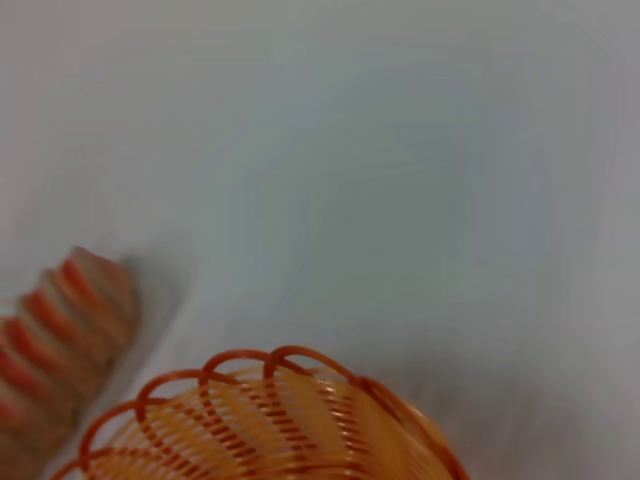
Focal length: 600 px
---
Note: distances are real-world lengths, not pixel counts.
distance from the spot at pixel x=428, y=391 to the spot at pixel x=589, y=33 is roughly 18 centimeters
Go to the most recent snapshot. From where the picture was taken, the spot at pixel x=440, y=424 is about 24 centimeters away.
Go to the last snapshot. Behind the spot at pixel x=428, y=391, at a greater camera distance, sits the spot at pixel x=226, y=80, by 14 centimeters.
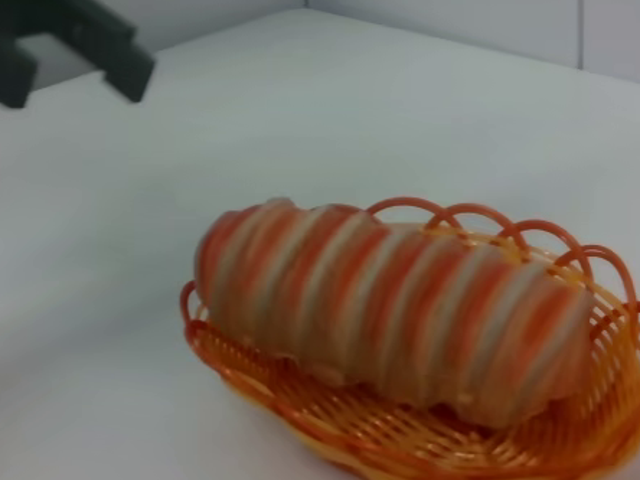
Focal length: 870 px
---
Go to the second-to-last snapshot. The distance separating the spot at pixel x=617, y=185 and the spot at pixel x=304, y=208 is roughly 15 centimeters.
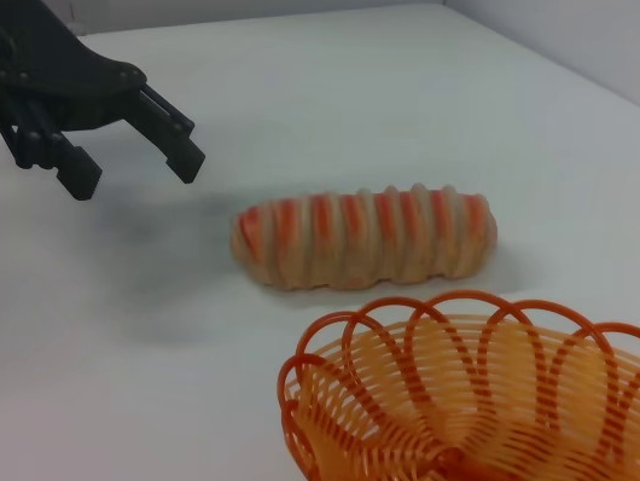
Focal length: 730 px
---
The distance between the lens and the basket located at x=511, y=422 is 31 centimeters.
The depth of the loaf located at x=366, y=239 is 38 centimeters.
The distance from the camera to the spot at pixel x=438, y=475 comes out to 29 centimeters.
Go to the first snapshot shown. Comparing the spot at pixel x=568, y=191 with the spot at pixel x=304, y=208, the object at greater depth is the spot at pixel x=304, y=208.
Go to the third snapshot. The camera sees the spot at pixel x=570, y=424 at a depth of 31 centimeters.
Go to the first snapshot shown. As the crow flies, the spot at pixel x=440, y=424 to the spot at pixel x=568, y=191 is 11 centimeters.
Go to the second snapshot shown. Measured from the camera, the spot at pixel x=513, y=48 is 71 centimeters away.
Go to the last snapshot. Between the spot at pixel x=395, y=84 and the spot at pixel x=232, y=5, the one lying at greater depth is the spot at pixel x=232, y=5.
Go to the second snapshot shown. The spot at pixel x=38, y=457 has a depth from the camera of 36 centimeters.
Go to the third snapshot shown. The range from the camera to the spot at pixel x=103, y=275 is 43 centimeters.
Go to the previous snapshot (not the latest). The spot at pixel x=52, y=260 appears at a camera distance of 53 centimeters.
